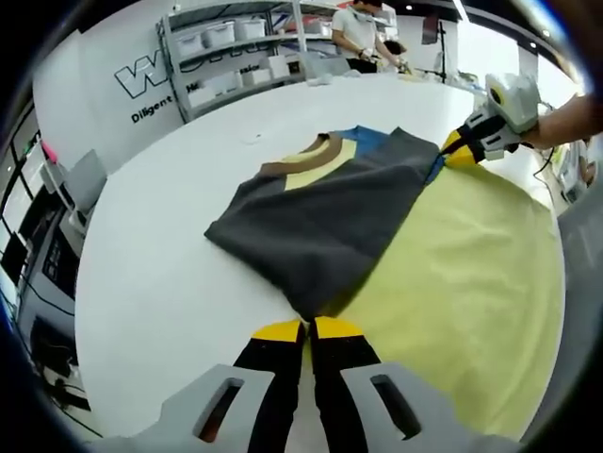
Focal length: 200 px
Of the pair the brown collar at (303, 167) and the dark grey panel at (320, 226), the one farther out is the brown collar.
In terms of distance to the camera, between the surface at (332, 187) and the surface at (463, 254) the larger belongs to the surface at (332, 187).
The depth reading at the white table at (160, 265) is 177 mm.
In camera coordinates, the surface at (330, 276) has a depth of 137 mm.
